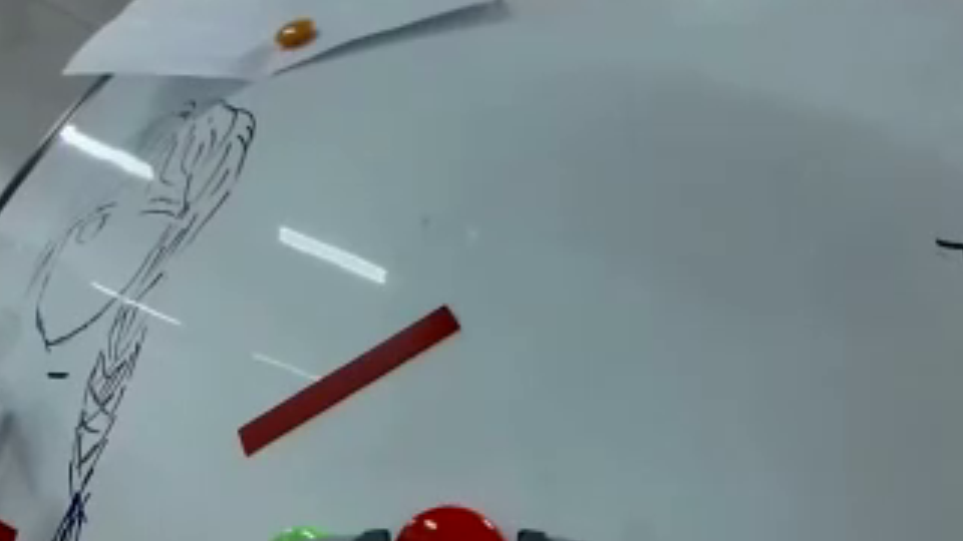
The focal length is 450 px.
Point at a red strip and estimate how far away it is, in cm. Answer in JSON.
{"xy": [437, 329], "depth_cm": 14.2}
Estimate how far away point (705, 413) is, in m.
0.112
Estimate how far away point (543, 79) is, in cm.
19.9
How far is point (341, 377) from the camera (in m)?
0.140
